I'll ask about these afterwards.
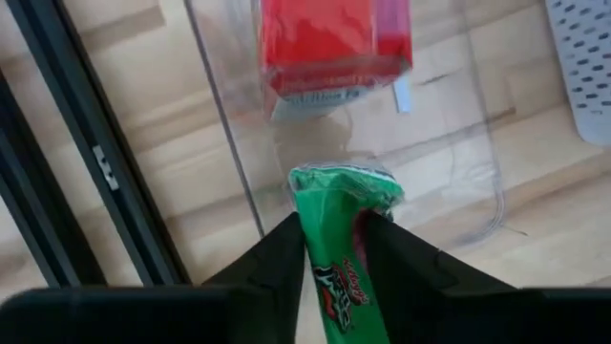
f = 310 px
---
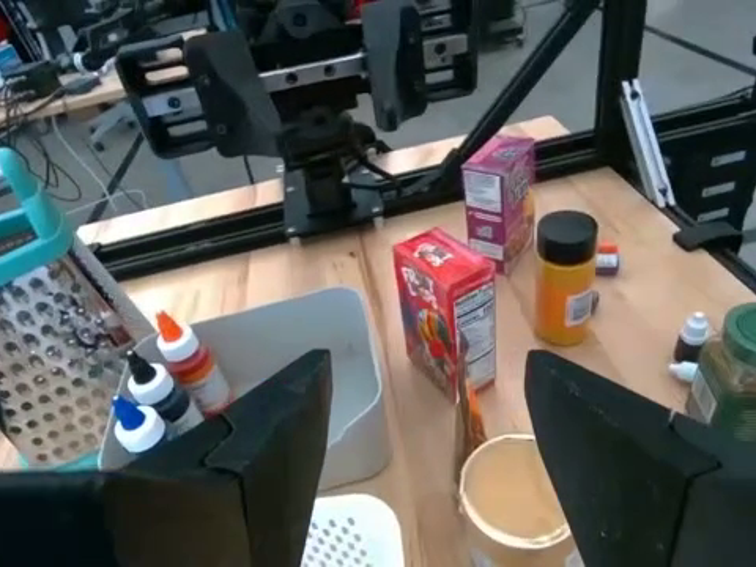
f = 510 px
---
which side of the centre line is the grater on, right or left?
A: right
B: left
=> B: left
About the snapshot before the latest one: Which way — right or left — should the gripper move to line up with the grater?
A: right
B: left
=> A: right
